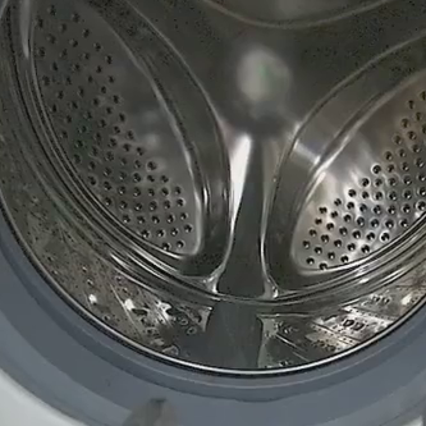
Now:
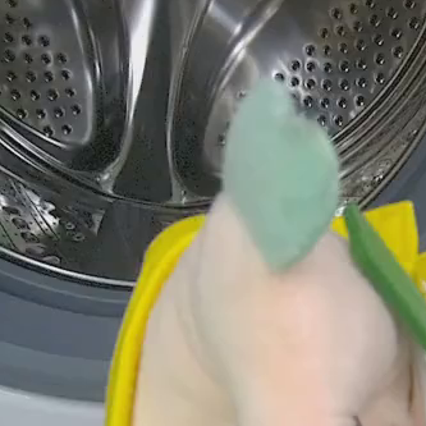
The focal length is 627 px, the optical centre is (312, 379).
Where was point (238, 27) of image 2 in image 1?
[318, 157]
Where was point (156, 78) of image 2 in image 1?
[251, 202]
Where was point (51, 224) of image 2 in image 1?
[169, 321]
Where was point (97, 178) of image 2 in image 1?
[204, 281]
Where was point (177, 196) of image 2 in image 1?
[269, 292]
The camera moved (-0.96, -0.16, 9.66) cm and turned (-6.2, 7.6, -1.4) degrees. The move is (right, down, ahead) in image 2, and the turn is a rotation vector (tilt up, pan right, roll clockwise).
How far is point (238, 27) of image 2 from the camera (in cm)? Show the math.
Same point in image 1: (318, 157)
Lens distortion: too large to triangulate
Estimated depth ≈ 56.0 cm
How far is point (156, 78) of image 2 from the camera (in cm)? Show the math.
Same point in image 1: (251, 202)
Lens distortion: small
Without the rotation = (251, 202) rotated by (6.2, -7.6, 1.4) degrees = (167, 119)
Parallax in y = 119 - 78 = 41 px
Pixels from centre = 119 - 379 = -260 px
Depth = (focal length × move down - pixels from centre × move ahead) / parallax = (627 × (-0.16) - (-260) × 9.66) / 41 = (-100.32 - (-2511.6)) / 41 = 2411.28 / 41 = 58.8 cm
